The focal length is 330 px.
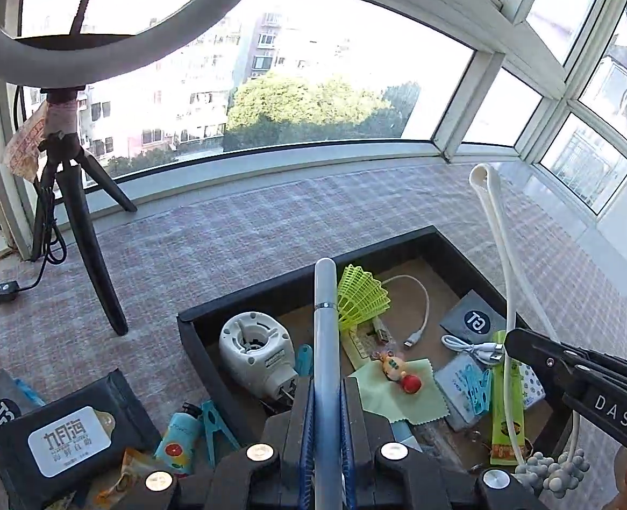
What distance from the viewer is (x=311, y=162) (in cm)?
56.0

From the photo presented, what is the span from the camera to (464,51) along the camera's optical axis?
610 mm

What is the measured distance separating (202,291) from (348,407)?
27.2cm

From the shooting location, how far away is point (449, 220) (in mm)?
572

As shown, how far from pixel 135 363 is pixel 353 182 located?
0.447m

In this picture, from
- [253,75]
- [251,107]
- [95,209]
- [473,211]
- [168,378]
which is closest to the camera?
[168,378]

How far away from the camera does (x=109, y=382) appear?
0.231 metres

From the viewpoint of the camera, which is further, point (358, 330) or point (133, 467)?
point (358, 330)

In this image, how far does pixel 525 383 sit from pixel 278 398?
0.282 m

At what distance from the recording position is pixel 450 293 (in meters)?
0.424

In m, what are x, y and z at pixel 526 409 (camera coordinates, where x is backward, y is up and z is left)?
(-0.284, -0.165, -0.240)

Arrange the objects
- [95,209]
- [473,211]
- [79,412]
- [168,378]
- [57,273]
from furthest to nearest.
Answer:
1. [473,211]
2. [95,209]
3. [57,273]
4. [168,378]
5. [79,412]

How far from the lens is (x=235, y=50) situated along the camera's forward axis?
14.92 inches

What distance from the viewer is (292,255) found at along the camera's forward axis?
40.2 centimetres

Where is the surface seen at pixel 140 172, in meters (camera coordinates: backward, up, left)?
(-0.411, 0.122, 0.242)

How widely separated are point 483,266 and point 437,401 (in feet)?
0.996

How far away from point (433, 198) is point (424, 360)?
0.398 meters

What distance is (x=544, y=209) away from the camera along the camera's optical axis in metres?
0.844

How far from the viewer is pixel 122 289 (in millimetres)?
307

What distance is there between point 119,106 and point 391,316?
0.426 m

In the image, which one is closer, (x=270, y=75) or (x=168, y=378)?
(x=168, y=378)

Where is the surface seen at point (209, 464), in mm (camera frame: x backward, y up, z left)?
(-209, -158, 83)

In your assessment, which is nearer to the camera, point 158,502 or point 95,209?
point 158,502
